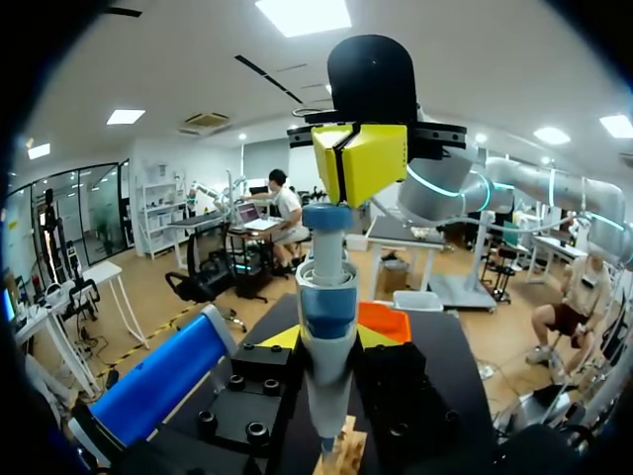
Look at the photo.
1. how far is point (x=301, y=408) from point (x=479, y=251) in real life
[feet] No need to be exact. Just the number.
8
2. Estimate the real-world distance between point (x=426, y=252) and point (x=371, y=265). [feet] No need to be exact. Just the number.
4
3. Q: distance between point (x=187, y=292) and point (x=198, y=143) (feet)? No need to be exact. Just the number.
16
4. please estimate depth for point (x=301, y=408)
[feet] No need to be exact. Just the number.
1
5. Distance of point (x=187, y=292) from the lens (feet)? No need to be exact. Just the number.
4
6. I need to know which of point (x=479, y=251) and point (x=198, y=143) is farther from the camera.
point (x=198, y=143)
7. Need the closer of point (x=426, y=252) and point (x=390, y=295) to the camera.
point (x=390, y=295)
